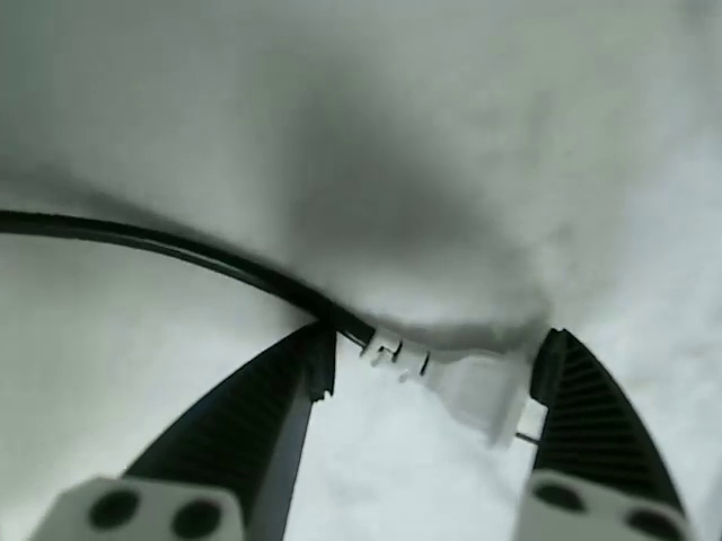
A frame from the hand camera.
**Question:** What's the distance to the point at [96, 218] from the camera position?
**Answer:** Around 4.0 inches.

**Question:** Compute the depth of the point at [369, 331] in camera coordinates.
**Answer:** Around 4.6 inches.

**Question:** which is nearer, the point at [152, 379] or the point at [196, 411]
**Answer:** The point at [196, 411].

